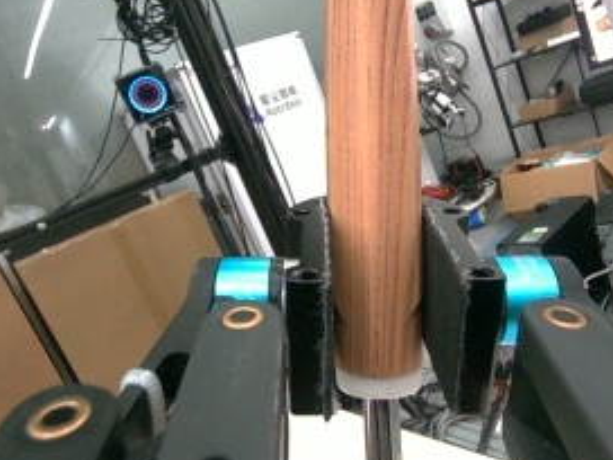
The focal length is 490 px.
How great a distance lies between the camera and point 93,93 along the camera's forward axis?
2.679m

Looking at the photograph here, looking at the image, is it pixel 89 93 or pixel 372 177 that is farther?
pixel 89 93

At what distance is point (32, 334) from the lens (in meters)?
1.834

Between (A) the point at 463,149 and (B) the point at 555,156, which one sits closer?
(B) the point at 555,156

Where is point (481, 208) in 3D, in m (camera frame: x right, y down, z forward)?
(1.058, -0.130, 2.925)

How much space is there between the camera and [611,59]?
1442mm

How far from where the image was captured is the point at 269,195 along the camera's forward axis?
1519mm

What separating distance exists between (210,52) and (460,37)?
2220 millimetres

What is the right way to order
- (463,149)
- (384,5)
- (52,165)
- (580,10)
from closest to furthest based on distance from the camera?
1. (384,5)
2. (580,10)
3. (52,165)
4. (463,149)

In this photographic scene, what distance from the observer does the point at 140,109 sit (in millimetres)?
1285

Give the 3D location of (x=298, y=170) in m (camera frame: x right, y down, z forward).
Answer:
(-0.037, -0.296, 2.426)

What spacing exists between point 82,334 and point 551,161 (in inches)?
92.73

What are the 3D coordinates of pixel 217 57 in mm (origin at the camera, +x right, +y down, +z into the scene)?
(-261, -507, 1440)

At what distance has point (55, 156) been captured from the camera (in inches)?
100.95

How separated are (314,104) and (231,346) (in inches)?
100.30

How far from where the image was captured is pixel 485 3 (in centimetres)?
288.7

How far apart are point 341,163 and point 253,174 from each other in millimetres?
1438

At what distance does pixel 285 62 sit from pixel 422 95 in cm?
102.7

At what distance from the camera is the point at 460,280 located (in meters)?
0.077

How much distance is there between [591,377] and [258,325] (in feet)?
0.135

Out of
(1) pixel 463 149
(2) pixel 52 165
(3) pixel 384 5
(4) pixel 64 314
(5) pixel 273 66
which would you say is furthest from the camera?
(1) pixel 463 149

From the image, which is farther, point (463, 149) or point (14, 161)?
point (463, 149)

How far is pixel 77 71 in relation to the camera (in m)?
2.642
